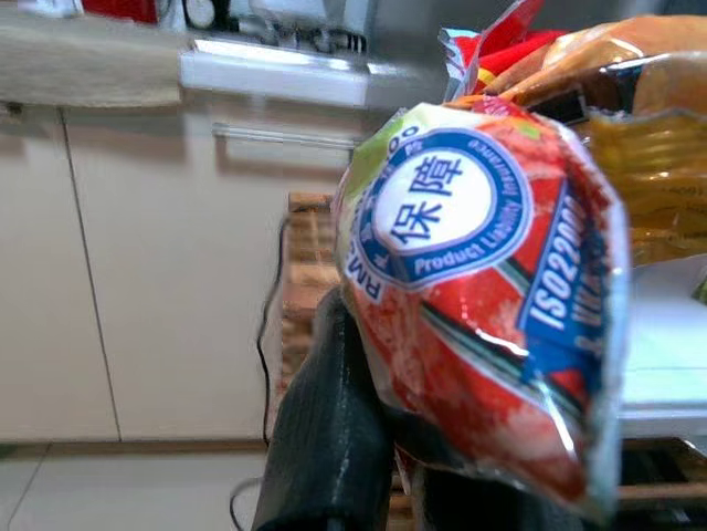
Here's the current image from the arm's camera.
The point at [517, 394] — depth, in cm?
5.9 cm

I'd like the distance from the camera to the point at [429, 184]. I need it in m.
0.062 m

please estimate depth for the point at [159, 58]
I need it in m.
0.518 m

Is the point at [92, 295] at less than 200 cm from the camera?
Yes

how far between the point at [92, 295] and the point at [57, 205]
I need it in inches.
5.9 in

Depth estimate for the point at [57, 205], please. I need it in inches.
24.0 in

